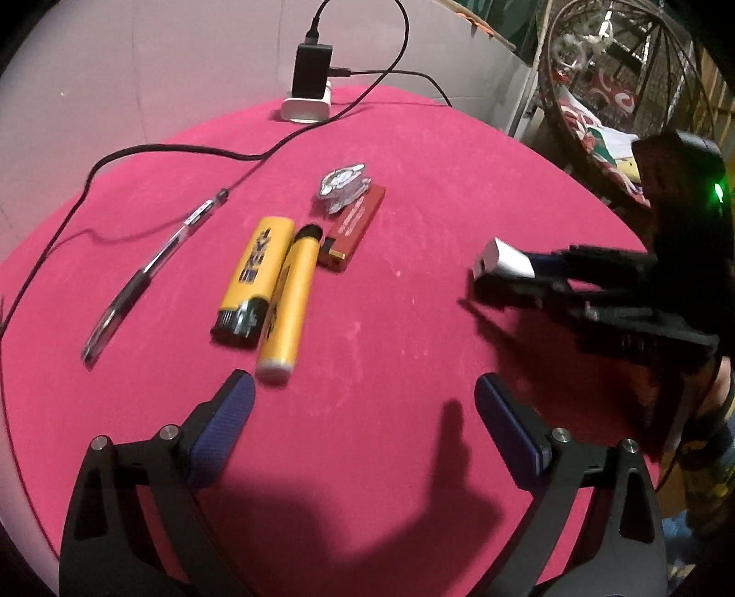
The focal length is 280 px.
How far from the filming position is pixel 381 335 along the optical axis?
0.465 ft

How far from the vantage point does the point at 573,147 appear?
27.88 inches

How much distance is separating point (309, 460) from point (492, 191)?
27.6cm

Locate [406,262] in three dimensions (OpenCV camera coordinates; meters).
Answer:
(0.026, -0.024, 0.173)

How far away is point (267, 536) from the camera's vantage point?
0.08 metres

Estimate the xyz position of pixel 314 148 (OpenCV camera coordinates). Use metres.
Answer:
(-0.047, -0.144, 0.239)

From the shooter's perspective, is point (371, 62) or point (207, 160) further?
point (371, 62)

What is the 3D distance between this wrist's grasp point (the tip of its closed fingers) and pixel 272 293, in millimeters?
58

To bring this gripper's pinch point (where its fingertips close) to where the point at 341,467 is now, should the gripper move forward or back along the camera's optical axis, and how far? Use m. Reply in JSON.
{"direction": "back", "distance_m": 0.027}

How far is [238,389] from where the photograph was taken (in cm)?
9.6

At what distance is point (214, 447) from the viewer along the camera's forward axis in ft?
0.24

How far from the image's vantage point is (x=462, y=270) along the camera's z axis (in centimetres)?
17.8

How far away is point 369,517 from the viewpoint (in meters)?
0.09

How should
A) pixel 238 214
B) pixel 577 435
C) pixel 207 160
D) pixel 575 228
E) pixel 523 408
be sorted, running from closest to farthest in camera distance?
pixel 523 408 < pixel 577 435 < pixel 238 214 < pixel 207 160 < pixel 575 228

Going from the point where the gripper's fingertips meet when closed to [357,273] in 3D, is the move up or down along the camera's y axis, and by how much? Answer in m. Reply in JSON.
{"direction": "up", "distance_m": 0.050}

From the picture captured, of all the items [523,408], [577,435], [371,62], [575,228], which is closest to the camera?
[523,408]

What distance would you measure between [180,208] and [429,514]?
241 millimetres

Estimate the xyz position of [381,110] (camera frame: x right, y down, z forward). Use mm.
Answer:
(26, -268, 334)

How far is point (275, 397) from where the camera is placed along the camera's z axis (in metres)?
0.12

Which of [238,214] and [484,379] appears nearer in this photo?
[484,379]

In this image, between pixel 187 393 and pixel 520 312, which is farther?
pixel 520 312

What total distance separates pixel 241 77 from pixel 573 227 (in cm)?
44.7

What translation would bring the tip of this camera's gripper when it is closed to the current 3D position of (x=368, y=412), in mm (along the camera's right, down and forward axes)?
(2, 14, -11)

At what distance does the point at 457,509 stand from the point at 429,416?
0.05 metres

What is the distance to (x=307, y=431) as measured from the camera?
0.11 metres

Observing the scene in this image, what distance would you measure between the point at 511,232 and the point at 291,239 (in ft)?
0.59

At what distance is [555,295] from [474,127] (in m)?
0.38
